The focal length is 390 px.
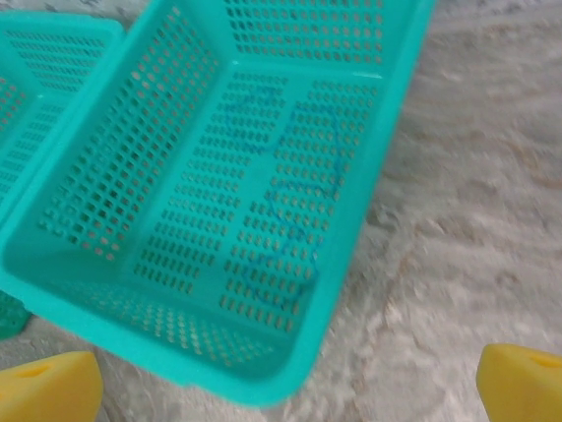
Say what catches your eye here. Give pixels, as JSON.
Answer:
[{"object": "single blue cable", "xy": [339, 159]}]

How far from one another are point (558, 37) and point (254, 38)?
0.982ft

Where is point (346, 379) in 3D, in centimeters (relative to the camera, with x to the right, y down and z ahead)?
(4.9, 12.6, 28.2)

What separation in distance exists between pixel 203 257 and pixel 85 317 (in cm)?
13.0

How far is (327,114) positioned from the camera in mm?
388

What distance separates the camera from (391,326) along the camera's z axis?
0.952ft

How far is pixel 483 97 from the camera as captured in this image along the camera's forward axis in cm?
35.4

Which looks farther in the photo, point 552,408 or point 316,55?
point 316,55

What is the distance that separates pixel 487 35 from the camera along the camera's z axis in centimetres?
38.3

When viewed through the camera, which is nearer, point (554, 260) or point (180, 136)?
point (554, 260)

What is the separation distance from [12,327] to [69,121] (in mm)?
202

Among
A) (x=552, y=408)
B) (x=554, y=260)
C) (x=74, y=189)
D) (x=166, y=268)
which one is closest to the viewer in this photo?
(x=552, y=408)

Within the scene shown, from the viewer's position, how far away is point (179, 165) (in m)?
0.411

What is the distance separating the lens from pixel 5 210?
0.303 metres

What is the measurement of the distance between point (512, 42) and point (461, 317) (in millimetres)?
275

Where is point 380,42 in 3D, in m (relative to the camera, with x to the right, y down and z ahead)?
(0.095, -0.160, 0.367)

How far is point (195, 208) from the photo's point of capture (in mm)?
383

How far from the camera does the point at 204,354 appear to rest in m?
0.226
